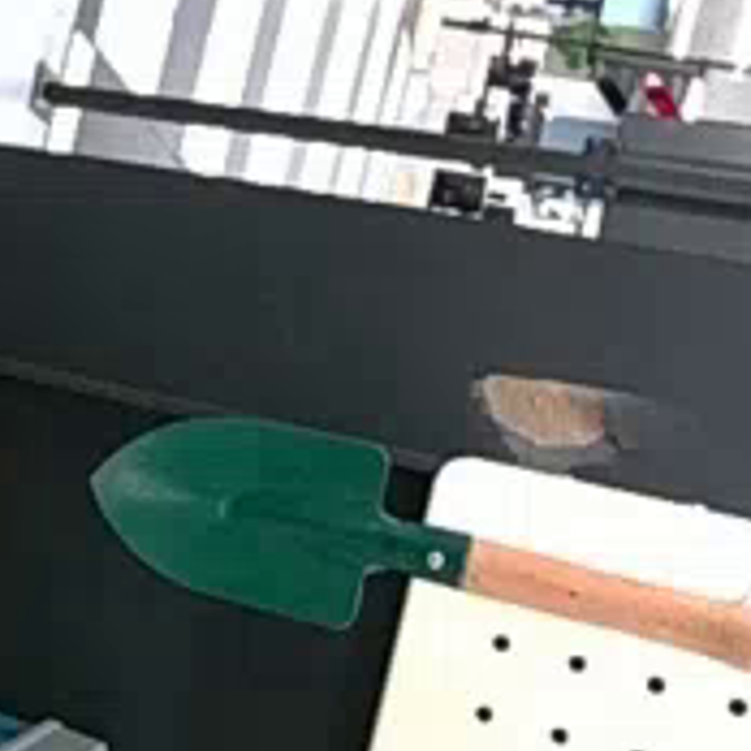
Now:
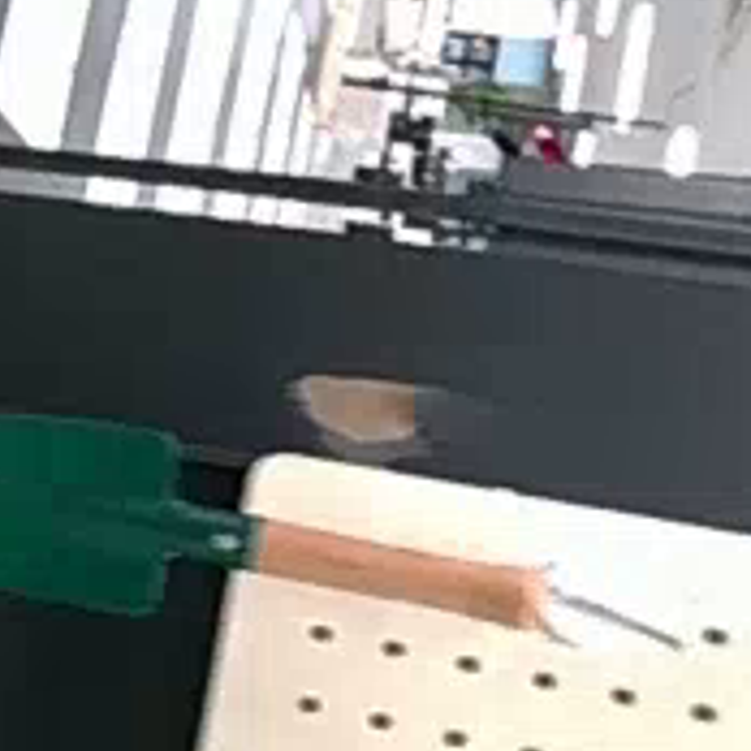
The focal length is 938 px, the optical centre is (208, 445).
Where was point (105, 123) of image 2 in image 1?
[204, 67]
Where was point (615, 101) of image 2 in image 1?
[732, 46]
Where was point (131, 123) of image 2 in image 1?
[229, 67]
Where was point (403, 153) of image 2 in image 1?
[500, 99]
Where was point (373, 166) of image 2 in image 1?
[467, 112]
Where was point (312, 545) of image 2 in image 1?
[527, 570]
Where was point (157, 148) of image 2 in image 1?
[253, 94]
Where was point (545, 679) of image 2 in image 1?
[740, 706]
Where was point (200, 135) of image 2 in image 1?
[296, 80]
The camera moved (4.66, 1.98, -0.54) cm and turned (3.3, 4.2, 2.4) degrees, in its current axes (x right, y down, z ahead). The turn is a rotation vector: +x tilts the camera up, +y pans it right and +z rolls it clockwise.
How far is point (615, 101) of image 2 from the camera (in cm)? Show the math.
Match in image 1: (732, 46)
Lens distortion: small
Without the rotation = (732, 46) rotated by (-3.3, -4.2, -2.4) degrees = (620, 102)
Disparity in x = 620 - 615 = 5 px, too small to triangulate
Estimated depth ≈ 544.0 cm
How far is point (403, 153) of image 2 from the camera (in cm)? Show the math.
Match in image 1: (500, 99)
Lens distortion: small
Without the rotation = (500, 99) rotated by (-3.3, -4.2, -2.4) degrees = (408, 155)
Disparity in x = 408 - 403 = 5 px, too small to triangulate
Estimated depth ≈ 609.3 cm
